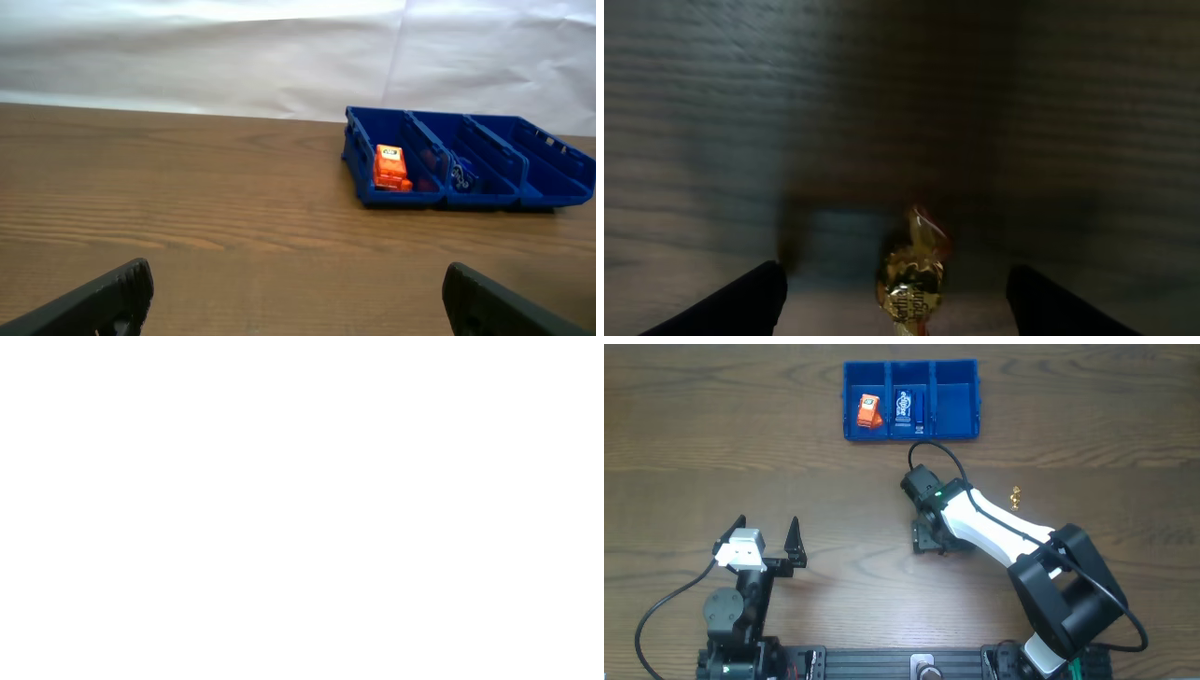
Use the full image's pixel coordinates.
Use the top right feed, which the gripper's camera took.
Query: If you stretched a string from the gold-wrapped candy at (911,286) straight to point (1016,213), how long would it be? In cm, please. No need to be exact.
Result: 4
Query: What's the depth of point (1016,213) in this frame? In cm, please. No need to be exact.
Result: 9
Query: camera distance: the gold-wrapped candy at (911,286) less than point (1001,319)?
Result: yes
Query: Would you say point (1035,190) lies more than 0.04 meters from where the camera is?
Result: yes
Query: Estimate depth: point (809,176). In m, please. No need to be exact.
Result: 0.09
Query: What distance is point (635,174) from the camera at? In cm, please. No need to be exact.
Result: 8
